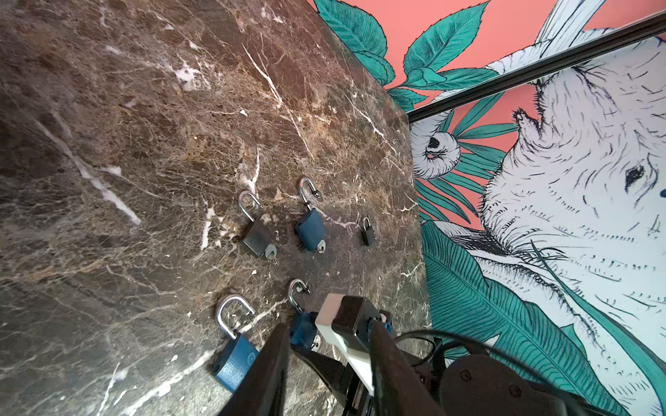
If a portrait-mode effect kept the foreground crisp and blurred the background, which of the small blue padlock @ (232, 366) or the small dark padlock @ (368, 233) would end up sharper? The small blue padlock.
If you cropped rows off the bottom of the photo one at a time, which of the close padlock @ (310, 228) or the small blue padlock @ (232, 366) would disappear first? The small blue padlock.
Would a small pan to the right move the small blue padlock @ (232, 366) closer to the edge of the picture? Yes.
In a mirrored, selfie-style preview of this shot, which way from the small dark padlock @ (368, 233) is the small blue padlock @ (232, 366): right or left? Right.
